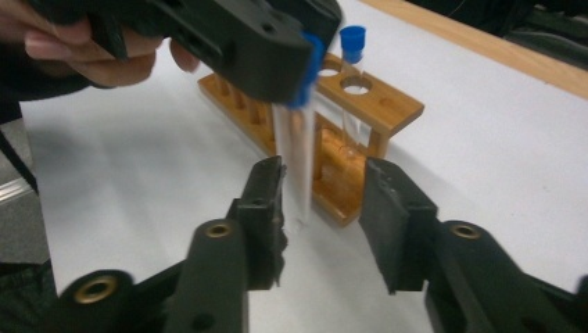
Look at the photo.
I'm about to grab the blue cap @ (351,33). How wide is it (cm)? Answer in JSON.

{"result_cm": 1.4}

